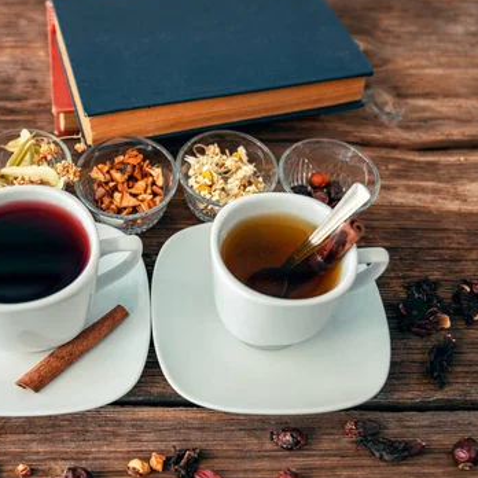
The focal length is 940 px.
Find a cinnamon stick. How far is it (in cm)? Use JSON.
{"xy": [72, 350], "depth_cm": 56.0}
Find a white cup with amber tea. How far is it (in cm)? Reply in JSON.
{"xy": [271, 246], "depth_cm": 57.7}
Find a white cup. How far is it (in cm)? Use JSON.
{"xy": [41, 311], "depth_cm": 51.7}
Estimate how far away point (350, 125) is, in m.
0.73
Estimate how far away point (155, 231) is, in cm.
65.5
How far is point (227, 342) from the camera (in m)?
0.58
